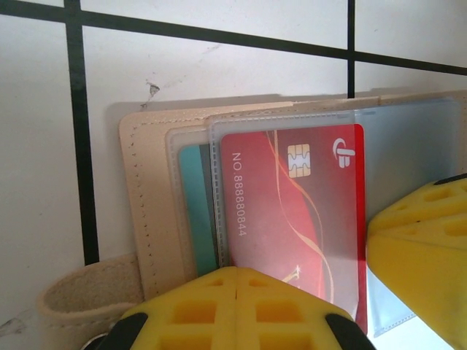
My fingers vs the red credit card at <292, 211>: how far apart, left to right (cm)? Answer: 1.9 centimetres to the right
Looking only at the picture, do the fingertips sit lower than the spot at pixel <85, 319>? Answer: no
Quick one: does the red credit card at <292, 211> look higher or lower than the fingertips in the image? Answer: higher
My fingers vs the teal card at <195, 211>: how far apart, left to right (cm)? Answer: 1.2 centimetres to the left
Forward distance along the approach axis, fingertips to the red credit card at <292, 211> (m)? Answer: 0.014 metres
